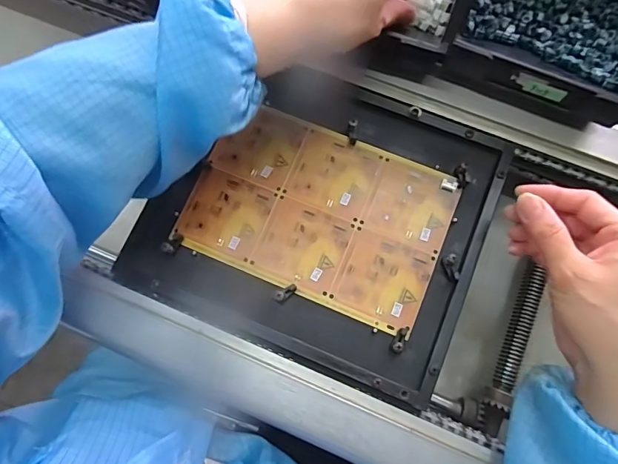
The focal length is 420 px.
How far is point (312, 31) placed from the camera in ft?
0.857

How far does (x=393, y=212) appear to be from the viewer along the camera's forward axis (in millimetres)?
351

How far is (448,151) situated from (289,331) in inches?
8.08

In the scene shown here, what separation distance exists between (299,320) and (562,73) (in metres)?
0.277

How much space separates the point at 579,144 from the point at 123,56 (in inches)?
14.37

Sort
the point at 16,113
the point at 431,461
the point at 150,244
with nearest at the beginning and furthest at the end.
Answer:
the point at 16,113, the point at 431,461, the point at 150,244

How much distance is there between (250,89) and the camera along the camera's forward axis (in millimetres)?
256

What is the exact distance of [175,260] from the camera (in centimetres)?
34.7

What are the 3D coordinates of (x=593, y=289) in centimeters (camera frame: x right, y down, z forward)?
(17.2, 3.5, 25.2)

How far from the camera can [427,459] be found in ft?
0.996

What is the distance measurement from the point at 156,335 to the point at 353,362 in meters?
0.156

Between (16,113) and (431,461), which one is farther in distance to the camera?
(431,461)

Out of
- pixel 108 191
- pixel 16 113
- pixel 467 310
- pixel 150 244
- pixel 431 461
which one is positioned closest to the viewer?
pixel 16 113

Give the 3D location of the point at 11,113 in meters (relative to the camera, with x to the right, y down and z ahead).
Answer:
(-0.158, -0.063, 0.221)

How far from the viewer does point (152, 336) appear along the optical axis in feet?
1.077

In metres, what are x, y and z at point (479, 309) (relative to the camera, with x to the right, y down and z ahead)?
(0.183, 0.083, 0.446)

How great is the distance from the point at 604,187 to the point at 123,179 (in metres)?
0.383

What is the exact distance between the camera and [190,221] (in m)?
0.354

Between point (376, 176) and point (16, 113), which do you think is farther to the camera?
point (376, 176)

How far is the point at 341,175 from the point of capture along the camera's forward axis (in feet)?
1.184

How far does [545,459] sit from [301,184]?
0.260 m

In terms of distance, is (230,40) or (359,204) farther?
(359,204)

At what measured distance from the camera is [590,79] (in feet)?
1.045
